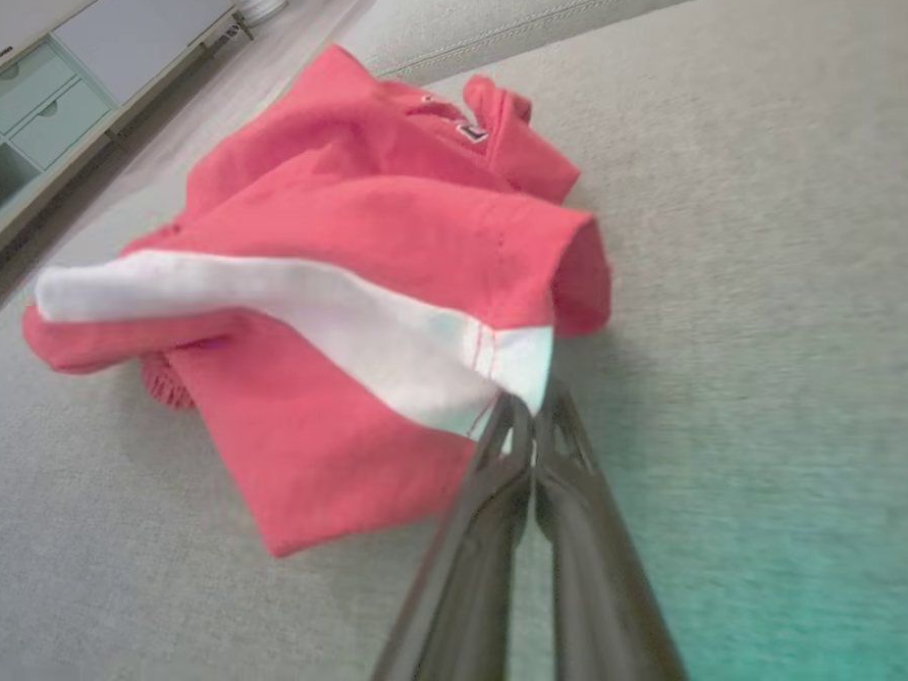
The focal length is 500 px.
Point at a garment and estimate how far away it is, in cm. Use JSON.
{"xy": [362, 281], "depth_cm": 10.9}
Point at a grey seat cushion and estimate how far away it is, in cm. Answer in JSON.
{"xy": [810, 378], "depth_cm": 12.2}
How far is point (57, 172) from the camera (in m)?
1.799
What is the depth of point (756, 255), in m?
0.147
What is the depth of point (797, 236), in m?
0.146
